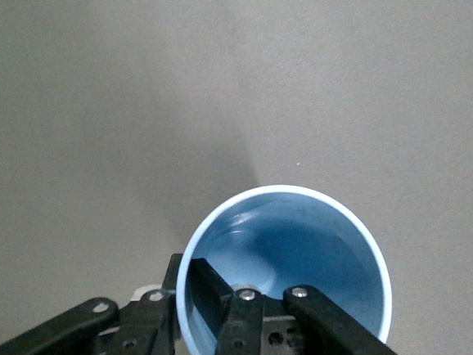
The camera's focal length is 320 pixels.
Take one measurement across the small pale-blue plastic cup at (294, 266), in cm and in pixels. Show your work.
Real size ≈ 9.3 cm
Edges: (178, 278), (383, 258)
Size in pixels = √((383 - 178)² + (278 - 258)²) = 206 px
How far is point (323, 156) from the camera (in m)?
0.24
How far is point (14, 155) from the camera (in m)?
0.26
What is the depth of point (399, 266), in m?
0.22
